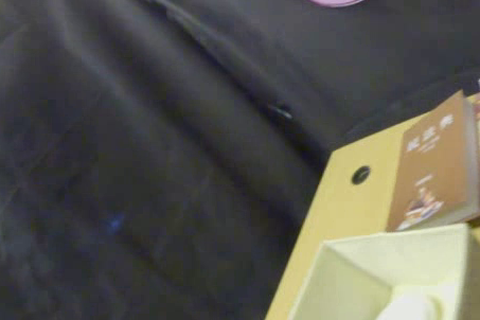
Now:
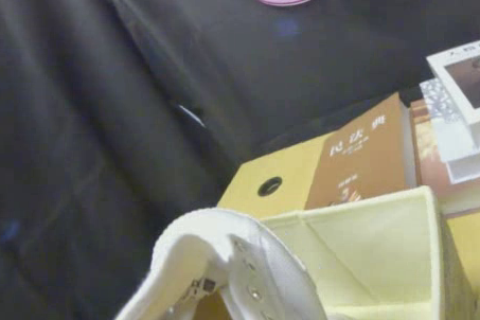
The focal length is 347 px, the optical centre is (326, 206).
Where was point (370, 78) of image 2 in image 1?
[437, 63]
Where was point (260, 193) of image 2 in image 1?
[353, 181]
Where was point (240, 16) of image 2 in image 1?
[303, 20]
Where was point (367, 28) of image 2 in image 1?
[425, 18]
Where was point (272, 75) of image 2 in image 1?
[347, 70]
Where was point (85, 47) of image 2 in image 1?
[164, 68]
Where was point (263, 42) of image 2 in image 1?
[332, 42]
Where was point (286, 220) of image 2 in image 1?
[378, 238]
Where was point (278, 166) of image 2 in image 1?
[366, 155]
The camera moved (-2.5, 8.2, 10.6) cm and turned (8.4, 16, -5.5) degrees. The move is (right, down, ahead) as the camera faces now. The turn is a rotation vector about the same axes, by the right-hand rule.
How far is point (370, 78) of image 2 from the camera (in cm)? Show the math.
Same point in image 1: (437, 63)
Lens distortion: too large to triangulate
Depth by eye ≈ 80.1 cm
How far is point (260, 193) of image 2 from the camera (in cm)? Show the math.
Same point in image 1: (353, 181)
Lens distortion: small
With the camera's turn undone = (353, 181) rotated by (-8.4, -16, 5.5) degrees = (255, 230)
Disparity in y = 230 − 193 = 37 px
Pixels from centre = 230 − 206 = 24 px
Depth = (focal length × move down − pixels from centre × move ahead) / disparity = (347 × 8.2 − 24 × 10.6) / 37 = (2845.4 − 254.4) / 37 = 2591 / 37 = 70.0 cm
